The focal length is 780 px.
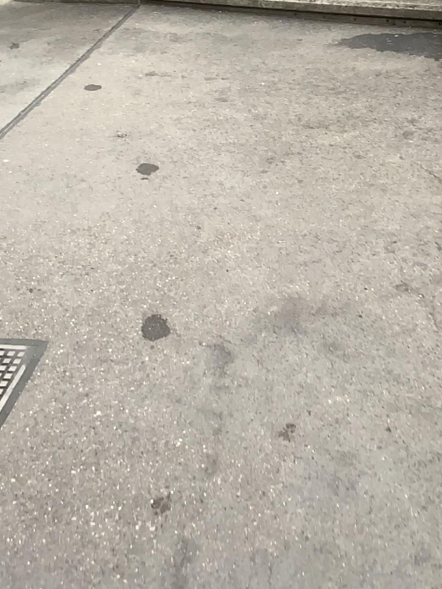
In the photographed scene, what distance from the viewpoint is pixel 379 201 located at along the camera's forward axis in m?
2.71

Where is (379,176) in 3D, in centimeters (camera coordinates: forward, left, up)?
(286, -59, 44)

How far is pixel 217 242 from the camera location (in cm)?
260

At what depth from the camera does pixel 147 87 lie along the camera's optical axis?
393 cm

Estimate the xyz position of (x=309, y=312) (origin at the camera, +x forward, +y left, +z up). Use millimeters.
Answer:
(2230, -252, -49)

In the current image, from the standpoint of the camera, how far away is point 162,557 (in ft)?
5.26

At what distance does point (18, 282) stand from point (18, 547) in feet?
3.42

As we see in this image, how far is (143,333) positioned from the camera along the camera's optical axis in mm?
2230

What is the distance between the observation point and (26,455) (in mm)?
1883

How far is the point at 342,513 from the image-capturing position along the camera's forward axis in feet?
5.39

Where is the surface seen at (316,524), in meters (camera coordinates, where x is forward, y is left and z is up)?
(1.63, -0.20, -0.47)

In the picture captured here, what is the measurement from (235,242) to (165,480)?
1018 millimetres

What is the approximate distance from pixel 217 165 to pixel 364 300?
108 centimetres

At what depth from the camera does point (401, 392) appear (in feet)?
6.29

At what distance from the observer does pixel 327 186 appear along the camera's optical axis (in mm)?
2834

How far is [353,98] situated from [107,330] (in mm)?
1857

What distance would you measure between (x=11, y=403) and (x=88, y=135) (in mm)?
1742
